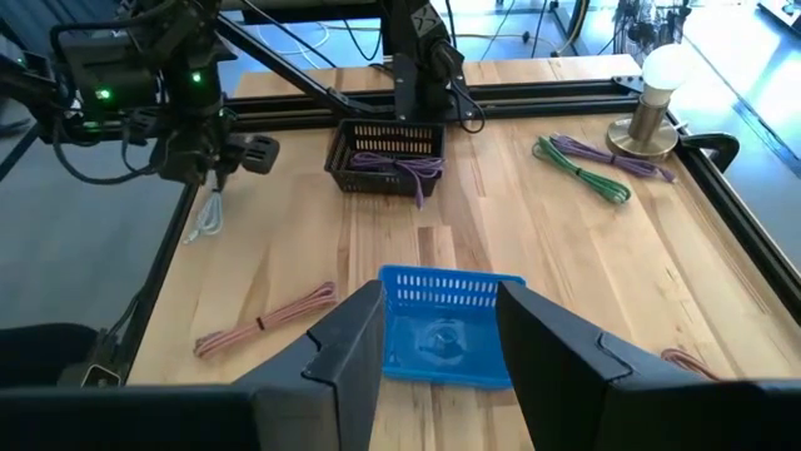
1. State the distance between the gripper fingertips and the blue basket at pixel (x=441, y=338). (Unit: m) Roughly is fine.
I estimate 0.35 metres.
